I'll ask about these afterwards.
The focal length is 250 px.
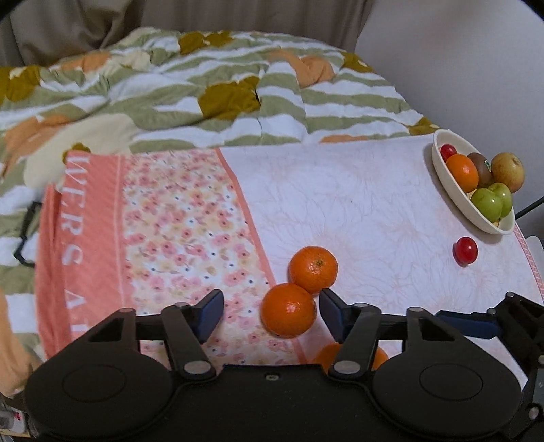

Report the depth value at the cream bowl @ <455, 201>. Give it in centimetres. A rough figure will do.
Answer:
27 centimeters
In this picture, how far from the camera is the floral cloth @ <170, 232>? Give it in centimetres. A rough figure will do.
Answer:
19 centimeters
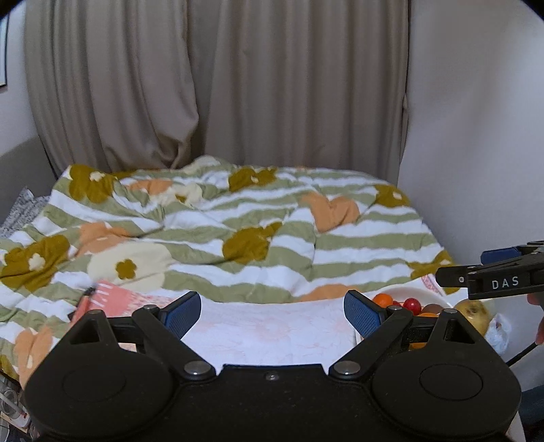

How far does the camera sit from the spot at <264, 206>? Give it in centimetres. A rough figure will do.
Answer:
95 centimeters
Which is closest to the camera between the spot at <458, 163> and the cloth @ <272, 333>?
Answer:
the cloth @ <272, 333>
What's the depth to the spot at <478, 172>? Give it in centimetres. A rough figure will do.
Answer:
70 centimeters
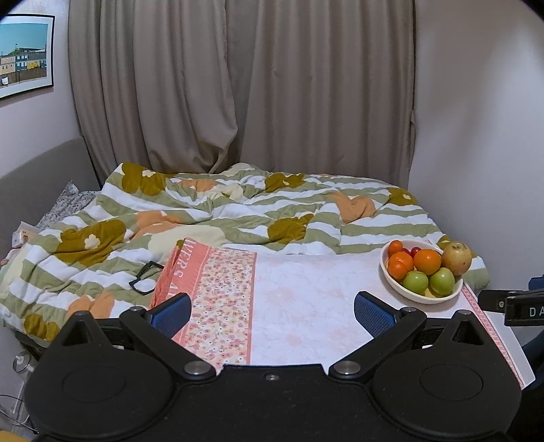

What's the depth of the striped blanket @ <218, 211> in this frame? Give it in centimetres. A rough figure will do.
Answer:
108 centimeters
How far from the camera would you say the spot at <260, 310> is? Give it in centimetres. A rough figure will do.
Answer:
43 centimeters
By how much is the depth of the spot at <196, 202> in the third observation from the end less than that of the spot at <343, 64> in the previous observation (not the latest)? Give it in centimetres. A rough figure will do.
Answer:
82 centimeters
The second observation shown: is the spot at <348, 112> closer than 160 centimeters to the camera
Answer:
yes
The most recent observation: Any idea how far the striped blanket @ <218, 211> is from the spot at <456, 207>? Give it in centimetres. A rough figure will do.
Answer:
115 centimeters
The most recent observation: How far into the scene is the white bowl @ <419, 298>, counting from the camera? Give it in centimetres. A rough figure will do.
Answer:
40 centimeters
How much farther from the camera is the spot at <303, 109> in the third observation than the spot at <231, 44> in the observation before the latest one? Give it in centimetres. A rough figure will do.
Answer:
44 centimeters
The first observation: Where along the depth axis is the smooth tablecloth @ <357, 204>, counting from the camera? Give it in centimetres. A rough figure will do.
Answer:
25 centimeters
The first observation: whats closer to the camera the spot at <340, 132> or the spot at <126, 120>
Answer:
the spot at <126, 120>
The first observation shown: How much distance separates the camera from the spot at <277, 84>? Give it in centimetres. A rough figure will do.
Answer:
58 centimeters
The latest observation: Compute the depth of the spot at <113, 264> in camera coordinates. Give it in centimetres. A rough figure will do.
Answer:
79 centimeters
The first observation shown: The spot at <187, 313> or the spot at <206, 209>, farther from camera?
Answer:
the spot at <206, 209>
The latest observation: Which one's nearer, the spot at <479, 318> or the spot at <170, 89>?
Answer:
the spot at <479, 318>
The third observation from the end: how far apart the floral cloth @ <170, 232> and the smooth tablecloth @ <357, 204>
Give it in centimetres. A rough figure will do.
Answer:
18 centimeters
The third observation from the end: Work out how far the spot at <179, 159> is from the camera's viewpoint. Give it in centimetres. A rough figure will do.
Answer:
25 centimeters
